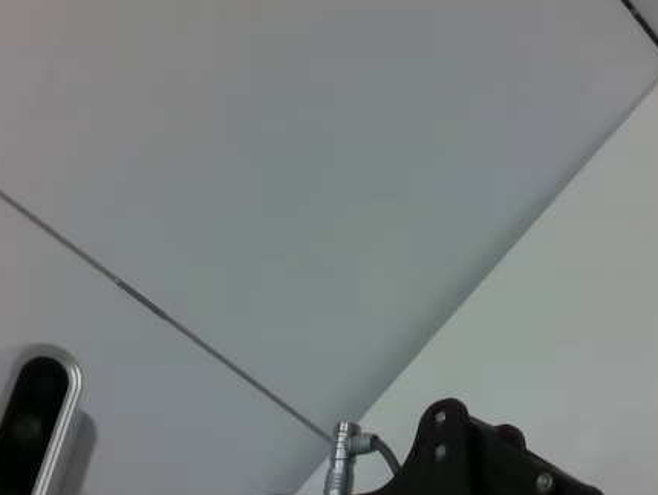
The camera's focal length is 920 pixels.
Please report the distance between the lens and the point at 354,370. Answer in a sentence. The point at 354,370 has a depth from the camera of 72.7 centimetres.
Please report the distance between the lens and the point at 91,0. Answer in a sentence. The point at 91,0 has a depth from the camera of 60.5 centimetres.
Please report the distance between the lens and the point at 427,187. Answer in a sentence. The point at 427,187 has a depth from the camera of 70.7 centimetres.
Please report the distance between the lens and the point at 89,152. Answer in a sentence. The point at 89,152 has a depth from the camera of 62.8 centimetres.
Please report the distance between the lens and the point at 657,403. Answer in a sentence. The point at 657,403 has a depth from the camera of 51.1 centimetres.
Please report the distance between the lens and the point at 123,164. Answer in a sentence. The point at 123,164 has a depth from the camera of 63.6 centimetres.
